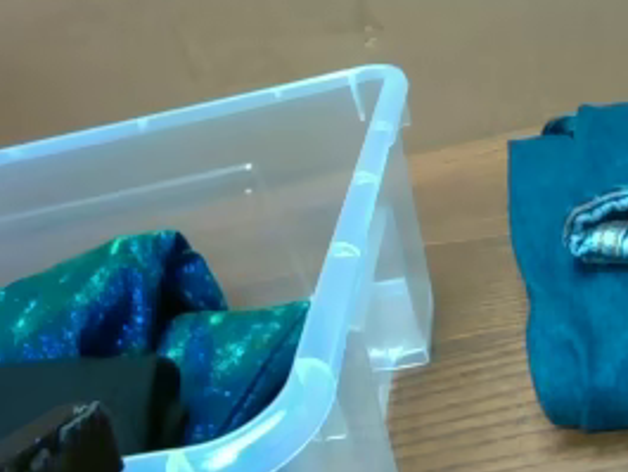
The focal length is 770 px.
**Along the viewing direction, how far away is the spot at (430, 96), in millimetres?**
The depth is 621 millimetres.

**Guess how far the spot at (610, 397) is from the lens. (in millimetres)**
Somewhere near 305 millimetres.

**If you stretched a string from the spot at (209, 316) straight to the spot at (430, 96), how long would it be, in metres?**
That's roughly 0.295 metres.

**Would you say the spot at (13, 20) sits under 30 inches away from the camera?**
Yep

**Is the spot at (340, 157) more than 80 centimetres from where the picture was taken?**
Nope

